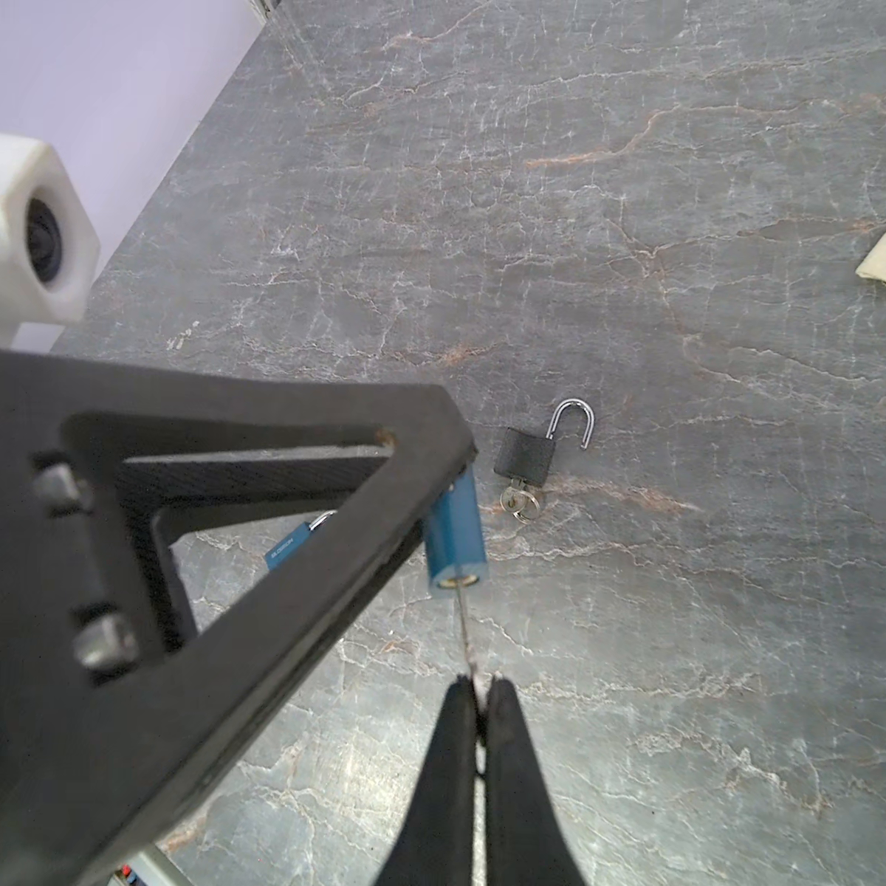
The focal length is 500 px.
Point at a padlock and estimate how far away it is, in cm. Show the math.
Position in the image: (524, 456)
Edges: (501, 502), (576, 399)
Apparent size = √((576 - 501)² + (502 - 399)²) = 127 px
Physical size ≈ 8.0 cm
Distance from the camera = focal length × physical size / apparent size = 500 × 8.0 / 127 = 31.5 cm
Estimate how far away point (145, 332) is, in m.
0.466
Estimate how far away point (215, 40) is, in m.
0.590
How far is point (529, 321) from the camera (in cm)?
35.5
